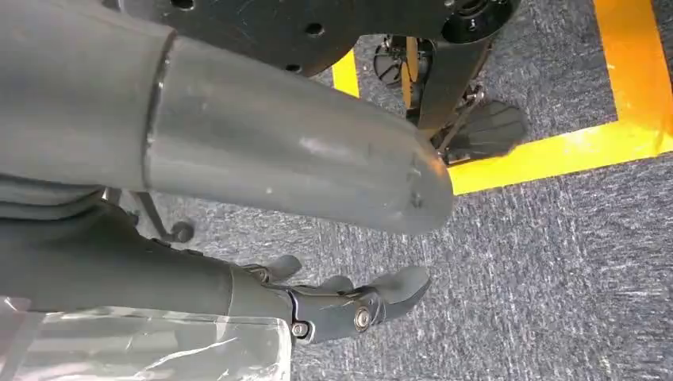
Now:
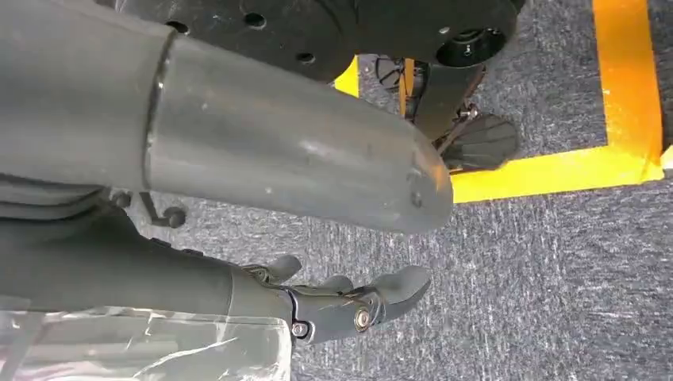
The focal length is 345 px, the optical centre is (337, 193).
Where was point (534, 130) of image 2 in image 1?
[540, 112]
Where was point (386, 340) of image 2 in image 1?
[406, 338]
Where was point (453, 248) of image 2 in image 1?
[468, 238]
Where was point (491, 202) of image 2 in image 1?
[503, 189]
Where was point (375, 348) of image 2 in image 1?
[396, 348]
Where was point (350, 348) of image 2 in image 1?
[370, 350]
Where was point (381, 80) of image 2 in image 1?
[380, 77]
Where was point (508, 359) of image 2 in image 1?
[535, 348]
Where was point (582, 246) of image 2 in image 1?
[602, 225]
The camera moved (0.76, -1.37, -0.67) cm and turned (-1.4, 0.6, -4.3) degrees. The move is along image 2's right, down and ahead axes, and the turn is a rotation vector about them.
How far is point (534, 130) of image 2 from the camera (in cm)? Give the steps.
Same point in image 1: (540, 112)
Lens distortion: small
Without the rotation = (540, 112) rotated by (1.4, -0.6, 4.3) degrees = (542, 119)
Shift in y = 119 - 130 = -11 px
Pixels from centre = 119 - 193 = -74 px
Depth = (focal length * move down - pixels from centre * move ahead) / shift = (345 * (-1.37) - (-74) * (-0.67)) / (-11) = (-472.65 - 49.58) / (-11) = -522.23 / (-11) = 47.5 cm
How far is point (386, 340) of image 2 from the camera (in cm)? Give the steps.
Same point in image 1: (406, 338)
Lens distortion: small
Without the rotation = (406, 338) rotated by (1.4, -0.6, 4.3) degrees = (391, 332)
Shift in y = 332 - 340 = -8 px, too small to triangulate
Depth by eye: about 55.0 cm
